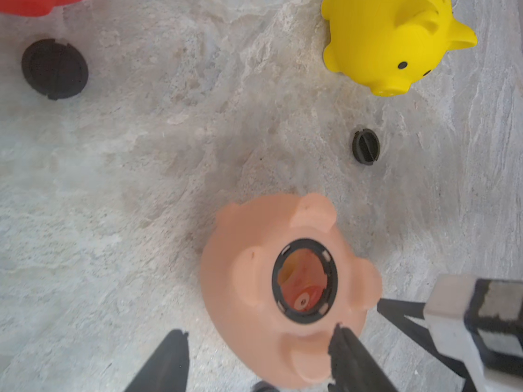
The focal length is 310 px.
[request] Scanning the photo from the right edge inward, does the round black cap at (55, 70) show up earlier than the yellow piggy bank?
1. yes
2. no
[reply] 2. no
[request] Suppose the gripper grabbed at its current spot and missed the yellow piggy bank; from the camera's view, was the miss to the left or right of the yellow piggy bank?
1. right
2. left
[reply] 2. left
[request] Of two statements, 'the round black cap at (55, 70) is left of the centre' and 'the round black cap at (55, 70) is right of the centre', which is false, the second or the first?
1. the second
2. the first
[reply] 1. the second
